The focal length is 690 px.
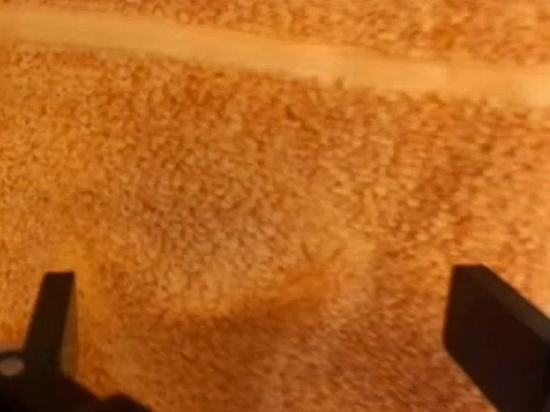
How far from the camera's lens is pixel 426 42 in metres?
0.181

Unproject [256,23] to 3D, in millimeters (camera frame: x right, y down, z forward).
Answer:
(-5, -46, 175)

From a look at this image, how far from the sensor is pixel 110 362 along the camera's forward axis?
18.0 centimetres

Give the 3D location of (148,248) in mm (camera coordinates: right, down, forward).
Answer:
(-33, 11, 177)

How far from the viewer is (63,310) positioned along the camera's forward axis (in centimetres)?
13.0

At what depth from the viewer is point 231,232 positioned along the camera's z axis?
0.178 metres

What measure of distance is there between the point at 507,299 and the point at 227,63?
8.4 cm

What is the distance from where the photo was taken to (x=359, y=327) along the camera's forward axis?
7.35 inches

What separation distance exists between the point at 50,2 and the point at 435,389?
0.141 metres

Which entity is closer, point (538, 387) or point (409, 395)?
point (538, 387)

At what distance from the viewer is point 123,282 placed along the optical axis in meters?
0.178

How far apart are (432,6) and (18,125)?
0.354 ft

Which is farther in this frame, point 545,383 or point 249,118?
point 249,118

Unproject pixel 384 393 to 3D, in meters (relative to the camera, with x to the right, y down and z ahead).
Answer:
(0.028, 0.050, 0.189)

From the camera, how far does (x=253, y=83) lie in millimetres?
174

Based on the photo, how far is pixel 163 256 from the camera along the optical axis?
0.177 m

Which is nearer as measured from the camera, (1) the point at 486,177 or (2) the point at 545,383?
(2) the point at 545,383

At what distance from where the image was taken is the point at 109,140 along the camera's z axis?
171 millimetres

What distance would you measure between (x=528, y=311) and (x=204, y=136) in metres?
0.081

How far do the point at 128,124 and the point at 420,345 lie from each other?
0.095 meters

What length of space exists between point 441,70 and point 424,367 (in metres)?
0.076
